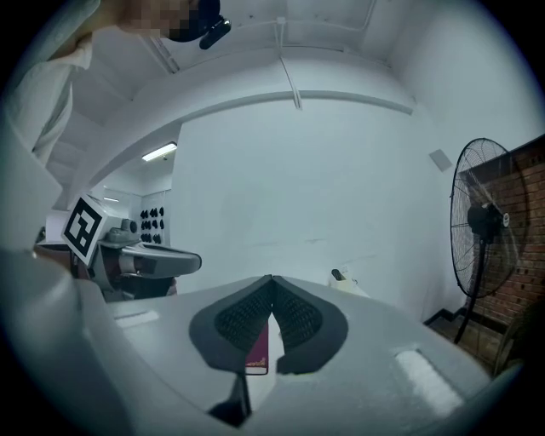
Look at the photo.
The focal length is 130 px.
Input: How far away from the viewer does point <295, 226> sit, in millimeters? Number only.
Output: 700
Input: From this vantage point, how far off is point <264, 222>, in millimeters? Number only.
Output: 721
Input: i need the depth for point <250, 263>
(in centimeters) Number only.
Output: 70.7
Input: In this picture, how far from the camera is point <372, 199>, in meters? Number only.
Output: 0.663
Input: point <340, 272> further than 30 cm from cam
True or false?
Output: true
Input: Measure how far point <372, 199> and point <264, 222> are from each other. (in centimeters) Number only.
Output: 66.9
